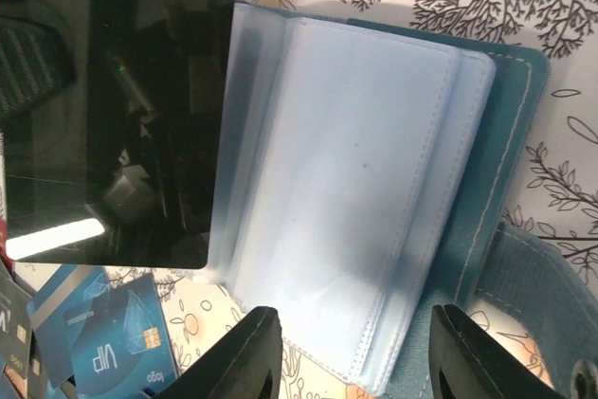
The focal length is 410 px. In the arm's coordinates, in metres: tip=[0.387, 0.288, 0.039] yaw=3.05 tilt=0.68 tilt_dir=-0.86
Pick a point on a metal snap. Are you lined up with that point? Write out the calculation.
Metal snap: pixel (586, 378)
Going straight down, the gripper lands at: (397, 306)
Gap right in the image ≈ 0.045 m
Gap up in the image ≈ -0.007 m
Image right, in the arm's axes = (cos(yaw), sin(yaw)) = (cos(3.05), sin(3.05)) = (-0.996, 0.091)
Image up, in the arm's axes = (-sin(yaw), cos(yaw)) = (-0.091, -0.996)
Move = gap right × image right + gap up × image up = 0.045 × (-0.996, 0.091) + (-0.007) × (-0.091, -0.996) = (-0.044, 0.011) m
New position = tip + move = (0.387, 0.288) + (-0.044, 0.011) = (0.343, 0.299) m
Distance to move = √((-0.044)² + 0.011²) = 0.045 m
Lined up (within 0.02 m)? 0.045 ≥ 0.02, so no
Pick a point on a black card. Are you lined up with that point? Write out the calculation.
Black card: pixel (0, 320)
Going straight down, the gripper lands at: (397, 306)
Gap right in the image ≈ -0.293 m
Gap up in the image ≈ -0.052 m
Image right, in the arm's axes = (cos(yaw), sin(yaw)) = (cos(3.05), sin(3.05)) = (-0.996, 0.091)
Image up, in the arm's axes = (-sin(yaw), cos(yaw)) = (-0.091, -0.996)
Move = gap right × image right + gap up × image up = -0.293 × (-0.996, 0.091) + (-0.052) × (-0.091, -0.996) = (0.297, 0.025) m
New position = tip + move = (0.387, 0.288) + (0.297, 0.025) = (0.684, 0.313) m
Distance to move = √(0.297² + 0.025²) = 0.298 m
Lined up (within 0.02 m)? 0.298 ≥ 0.02, so no
